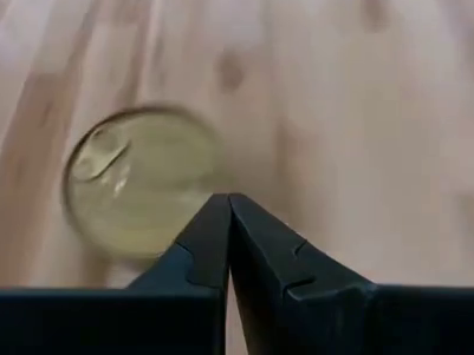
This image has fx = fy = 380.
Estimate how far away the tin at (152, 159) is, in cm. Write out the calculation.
True size ≈ 10.1 cm
Edges: (85, 241), (189, 114)
Size in pixels = √((189 − 85)² + (241 − 114)²) = 164 px
Distance = focal length × true size ÷ size in pixels = 380 × 10.1 ÷ 164 = 23.4 cm
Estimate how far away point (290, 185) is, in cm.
21.9
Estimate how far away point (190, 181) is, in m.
0.227
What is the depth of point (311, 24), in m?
0.284
